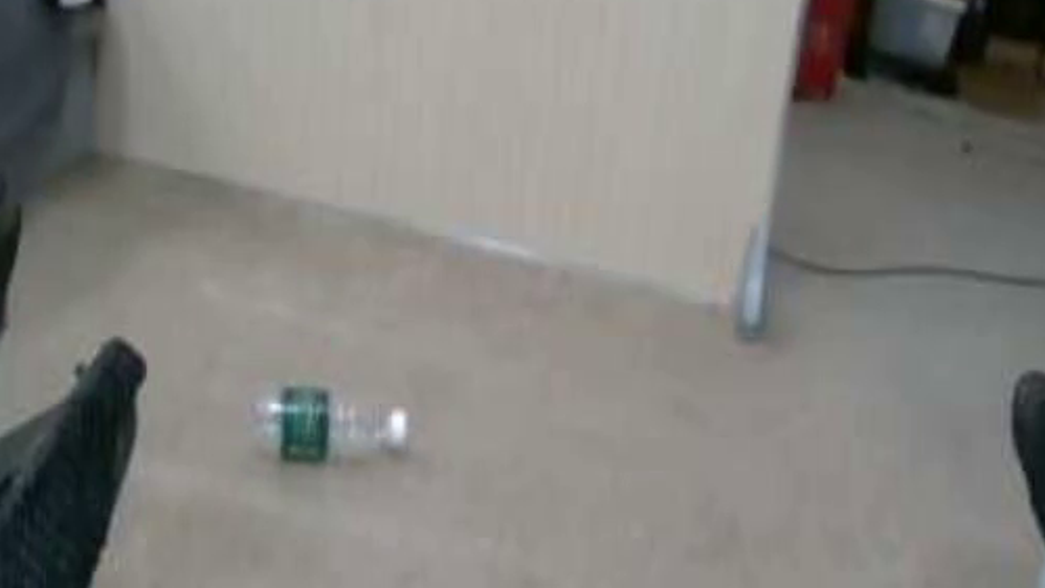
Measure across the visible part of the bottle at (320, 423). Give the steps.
Actual size ≈ 17.0 cm
Edge pixels: (256, 423), (409, 423)
Size in pixels = 409 − 256 = 153 px
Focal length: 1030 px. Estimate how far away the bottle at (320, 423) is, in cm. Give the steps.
Distance = focal length × actual size ÷ size in pixels = 1030 × 17.0 ÷ 153 = 114.4 cm
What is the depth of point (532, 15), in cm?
171.3
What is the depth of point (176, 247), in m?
1.59
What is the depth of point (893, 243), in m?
2.31
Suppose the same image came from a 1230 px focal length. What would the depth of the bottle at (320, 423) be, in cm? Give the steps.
Distance = focal length × actual size ÷ size in pixels = 1230 × 17.0 ÷ 153 = 136.7 cm
